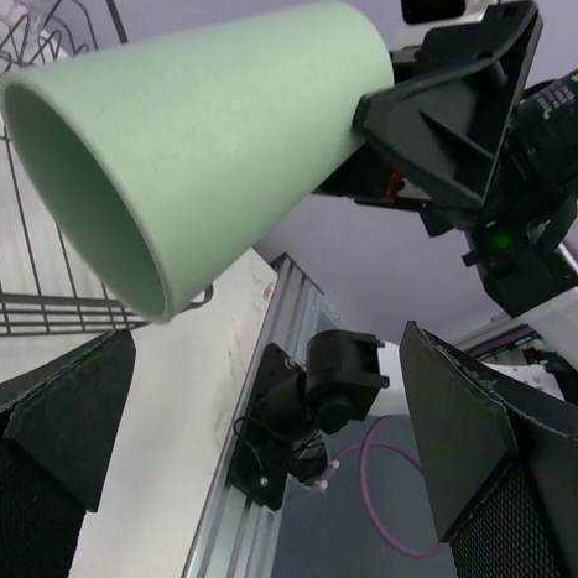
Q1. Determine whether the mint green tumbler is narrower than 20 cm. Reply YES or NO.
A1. YES

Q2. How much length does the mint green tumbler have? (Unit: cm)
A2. I'd put the mint green tumbler at 11.5 cm.

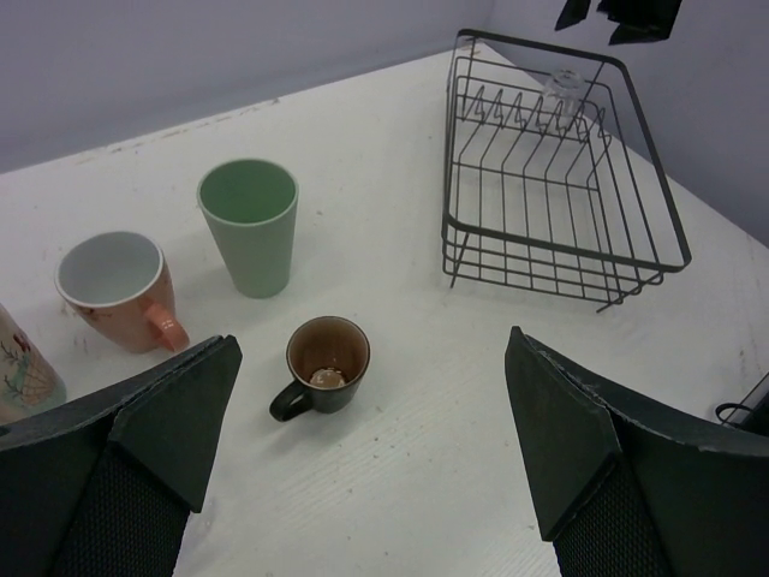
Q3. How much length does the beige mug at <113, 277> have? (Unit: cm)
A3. I'd put the beige mug at <113, 277> at 10.7 cm.

